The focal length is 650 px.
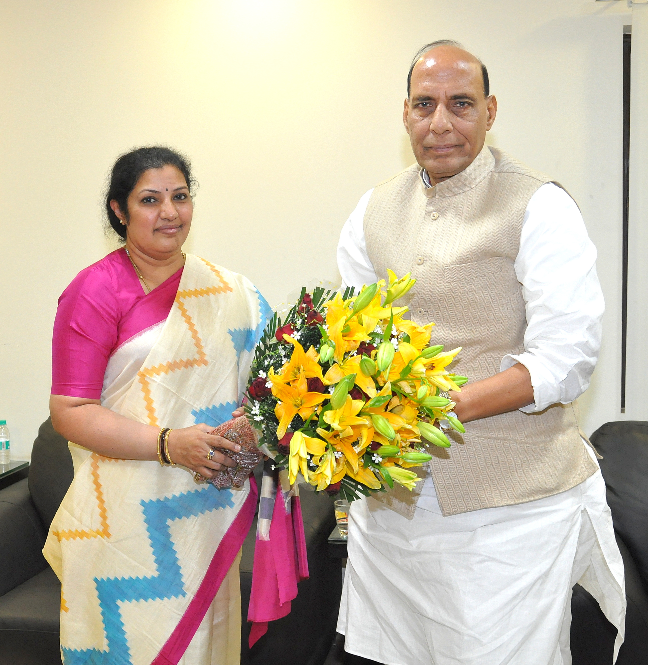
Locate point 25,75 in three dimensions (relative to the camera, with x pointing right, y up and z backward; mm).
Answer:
(-1362, 1175, -2959)

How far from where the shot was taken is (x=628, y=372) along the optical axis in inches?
97.3

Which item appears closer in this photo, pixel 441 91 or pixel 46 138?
pixel 441 91

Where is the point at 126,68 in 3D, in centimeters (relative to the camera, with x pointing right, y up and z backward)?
(-87, 116, -285)

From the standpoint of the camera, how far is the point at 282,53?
2.69 meters

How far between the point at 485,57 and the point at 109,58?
63.8 inches

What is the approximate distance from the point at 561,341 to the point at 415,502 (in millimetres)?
484

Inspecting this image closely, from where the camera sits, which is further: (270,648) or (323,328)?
(270,648)

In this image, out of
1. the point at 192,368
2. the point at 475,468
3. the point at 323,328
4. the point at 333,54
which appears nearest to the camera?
the point at 323,328

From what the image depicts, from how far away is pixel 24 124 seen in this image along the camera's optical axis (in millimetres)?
2990

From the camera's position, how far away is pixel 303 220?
9.15ft

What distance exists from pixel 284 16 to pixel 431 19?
61 centimetres

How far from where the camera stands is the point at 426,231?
145 centimetres

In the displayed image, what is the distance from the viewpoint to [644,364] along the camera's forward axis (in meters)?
2.44

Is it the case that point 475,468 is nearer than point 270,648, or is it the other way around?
point 475,468

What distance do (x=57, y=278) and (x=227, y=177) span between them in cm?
97

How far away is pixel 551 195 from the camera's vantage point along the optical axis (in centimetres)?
132

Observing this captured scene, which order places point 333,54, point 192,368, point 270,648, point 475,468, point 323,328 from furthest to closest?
point 333,54, point 270,648, point 192,368, point 475,468, point 323,328

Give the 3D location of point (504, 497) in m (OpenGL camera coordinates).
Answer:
(0.38, -0.34, -1.35)

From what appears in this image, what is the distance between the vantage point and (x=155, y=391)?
64.2 inches

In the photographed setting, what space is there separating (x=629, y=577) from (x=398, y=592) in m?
1.15

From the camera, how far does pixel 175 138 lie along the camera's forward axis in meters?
2.85

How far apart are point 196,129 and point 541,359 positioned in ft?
6.83
